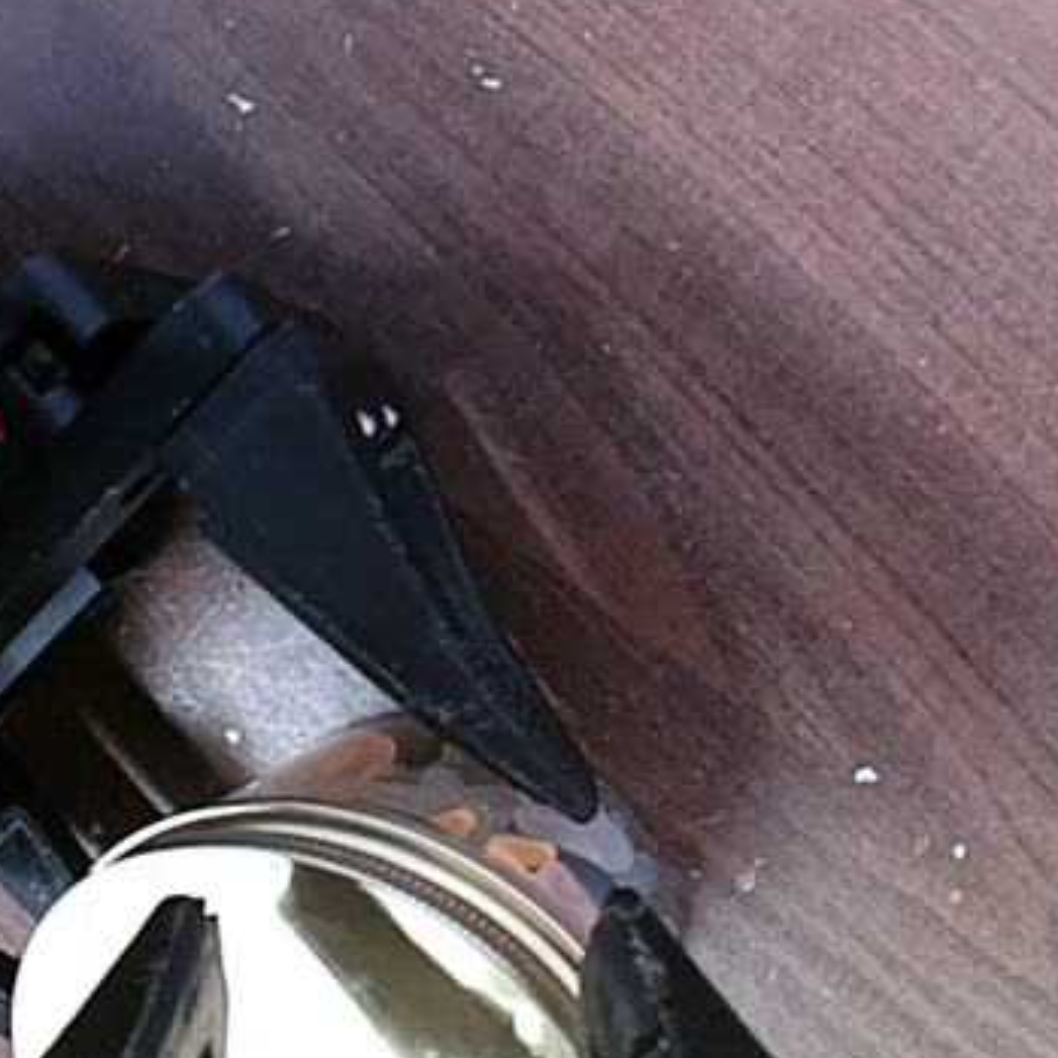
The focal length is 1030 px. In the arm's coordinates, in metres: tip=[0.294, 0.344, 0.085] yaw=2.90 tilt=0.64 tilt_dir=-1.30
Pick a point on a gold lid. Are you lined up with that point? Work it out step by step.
Gold lid: at (404, 986)
Going straight down, the gripper lands at: (420, 918)
Error right in the image ≈ -0.002 m
Error up in the image ≈ -0.009 m
Image right, in the arm's axes = (cos(yaw), sin(yaw)) = (cos(2.90), sin(2.90)) = (-0.971, 0.239)
Image up, in the arm's axes = (-sin(yaw), cos(yaw)) = (-0.239, -0.971)
Move = error right × image right + error up × image up = -0.002 × (-0.971, 0.239) + (-0.009) × (-0.239, -0.971) = (0.004, 0.008) m
Target = tip + move = (0.294, 0.344) + (0.004, 0.008) = (0.298, 0.352) m
Distance to move = √(0.004² + 0.008²) = 0.009 m
Lined up (within 0.02 m)? 0.009 < 0.02, so yes
